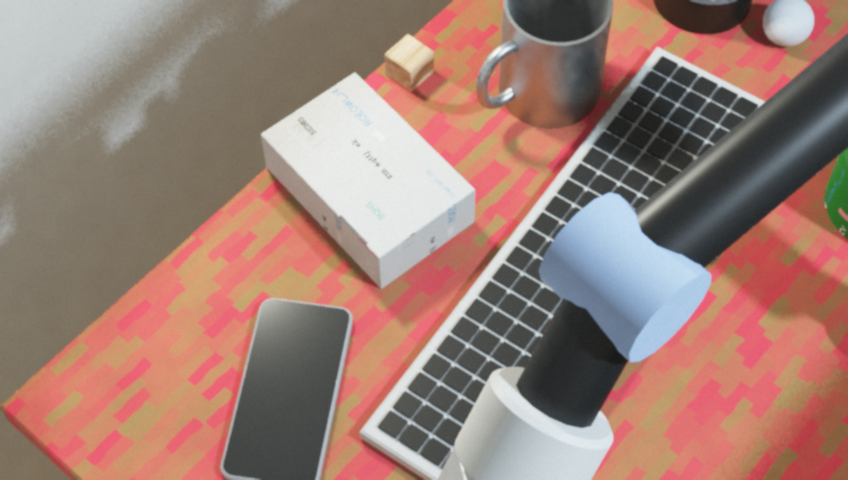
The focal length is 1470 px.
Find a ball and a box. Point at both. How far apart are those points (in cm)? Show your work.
Ball: at (788, 22), depth ≈ 123.9 cm
Box: at (369, 179), depth ≈ 114.6 cm
Gap in the image plane ≈ 37.6 cm
Depth gap = 123.9 - 114.6 = 9.3 cm
Distance = sqrt(gap in the image plane^2 + depth gap^2) = sqrt(37.6^2 + 9.3^2) = 38.7 cm
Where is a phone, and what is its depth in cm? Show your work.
Location: (287, 392)
Edges: (240, 384), (335, 404)
Apparent size = sqrt((335 - 240)^2 + (404 - 384)^2) = 97 px
Physical size ≈ 7.3 cm
Distance from the camera = focal length * physical size / apparent size = 1470 * 7.3 / 97 = 110.6 cm
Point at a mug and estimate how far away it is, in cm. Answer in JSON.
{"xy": [547, 68], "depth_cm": 116.0}
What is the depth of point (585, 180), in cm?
118.1
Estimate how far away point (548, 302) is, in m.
1.124
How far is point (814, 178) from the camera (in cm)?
120.1
